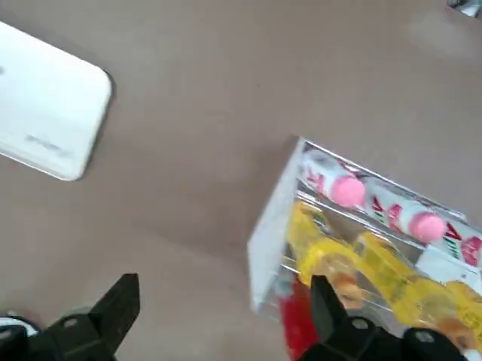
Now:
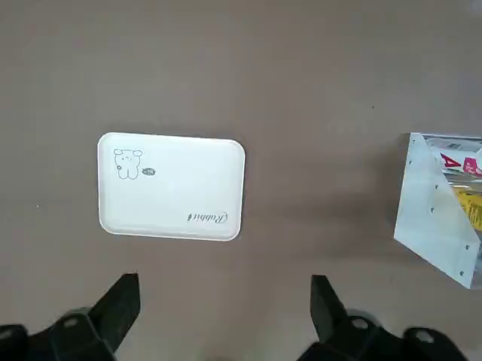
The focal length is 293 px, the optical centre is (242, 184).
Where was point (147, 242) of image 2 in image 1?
out of view
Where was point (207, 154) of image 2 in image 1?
[70, 75]
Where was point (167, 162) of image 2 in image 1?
[21, 65]
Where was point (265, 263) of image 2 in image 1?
[102, 221]
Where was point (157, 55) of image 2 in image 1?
out of view
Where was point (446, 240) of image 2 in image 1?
[268, 256]
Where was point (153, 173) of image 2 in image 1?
[2, 72]
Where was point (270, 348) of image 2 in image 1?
hidden
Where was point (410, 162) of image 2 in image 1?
[288, 168]
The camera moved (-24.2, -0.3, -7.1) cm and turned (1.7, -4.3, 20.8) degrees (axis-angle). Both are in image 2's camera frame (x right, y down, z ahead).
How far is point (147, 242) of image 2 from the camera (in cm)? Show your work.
Match in image 1: out of view, so can't triangulate
Depth by eye ≈ 65.4 cm
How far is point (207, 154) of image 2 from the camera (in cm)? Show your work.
Match in image 1: (70, 75)
Lens distortion: small
With the camera's turn undone = (70, 75) rotated by (-1.7, 4.3, -20.8) degrees = (75, 150)
Shift in x = 75 - 207 = -132 px
Pixels from centre = 75 - 242 = -167 px
Depth = (focal length * move right - pixels from centre * move ahead) / shift = (293 * (-24.2) - (-167) * (-7.1)) / (-132) = (-7090.6 - 1185.7) / (-132) = -8276.3 / (-132) = 62.7 cm
